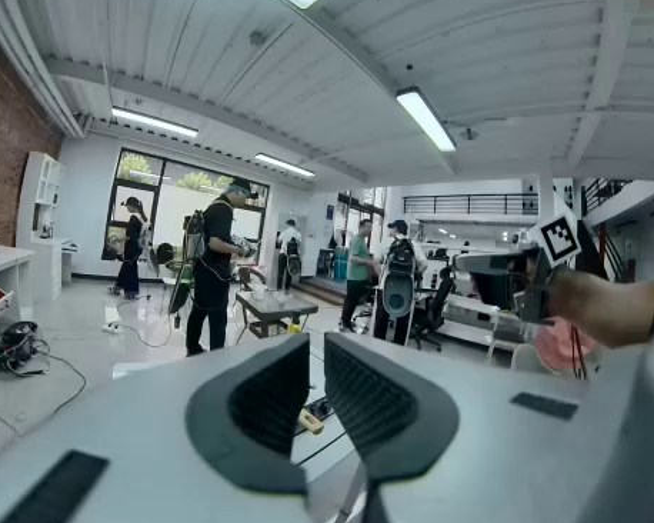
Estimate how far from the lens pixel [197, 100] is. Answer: 6 feet
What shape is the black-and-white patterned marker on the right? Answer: It is a square, tilted so it looks like a diamond.
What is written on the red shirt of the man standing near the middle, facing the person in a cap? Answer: His shirt is green, not red.
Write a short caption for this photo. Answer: People working in a bright workshop
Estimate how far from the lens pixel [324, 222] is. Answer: 18 feet
